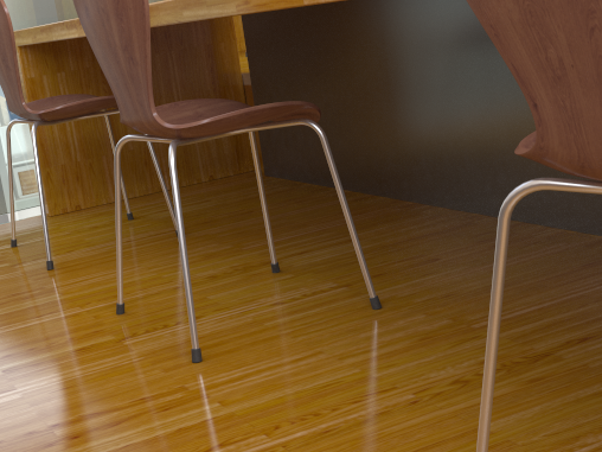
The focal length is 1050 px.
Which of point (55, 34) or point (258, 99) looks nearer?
point (55, 34)

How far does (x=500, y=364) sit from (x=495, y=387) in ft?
0.29

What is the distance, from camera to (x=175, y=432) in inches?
58.5

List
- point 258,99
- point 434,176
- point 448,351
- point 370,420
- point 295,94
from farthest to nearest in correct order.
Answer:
point 258,99
point 295,94
point 434,176
point 448,351
point 370,420

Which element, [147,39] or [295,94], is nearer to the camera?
[147,39]

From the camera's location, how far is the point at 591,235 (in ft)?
7.33

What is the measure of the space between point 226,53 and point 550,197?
5.24 feet

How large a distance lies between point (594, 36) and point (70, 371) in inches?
47.2

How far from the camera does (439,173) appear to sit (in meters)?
2.67

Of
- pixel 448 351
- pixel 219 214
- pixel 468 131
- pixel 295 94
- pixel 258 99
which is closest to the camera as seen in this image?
pixel 448 351

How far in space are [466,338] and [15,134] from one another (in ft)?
6.82

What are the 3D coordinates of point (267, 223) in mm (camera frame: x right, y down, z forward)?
(-73, -5, 2239)

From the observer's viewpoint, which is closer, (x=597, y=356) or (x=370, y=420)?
(x=370, y=420)

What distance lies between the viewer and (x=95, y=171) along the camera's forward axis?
344 cm

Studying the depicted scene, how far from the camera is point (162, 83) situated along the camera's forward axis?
351 centimetres

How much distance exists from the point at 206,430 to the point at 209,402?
104mm

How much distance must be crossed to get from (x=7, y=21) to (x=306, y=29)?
0.94 meters

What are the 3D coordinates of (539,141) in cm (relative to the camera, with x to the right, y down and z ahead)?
(22, -8, 100)

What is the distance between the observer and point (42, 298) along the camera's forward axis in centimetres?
235

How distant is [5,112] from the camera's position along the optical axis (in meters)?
3.33

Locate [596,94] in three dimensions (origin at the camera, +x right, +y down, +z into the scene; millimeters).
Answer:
(249, -111, 910)

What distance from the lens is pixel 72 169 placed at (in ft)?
11.2

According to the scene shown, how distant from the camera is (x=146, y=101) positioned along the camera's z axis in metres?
1.81
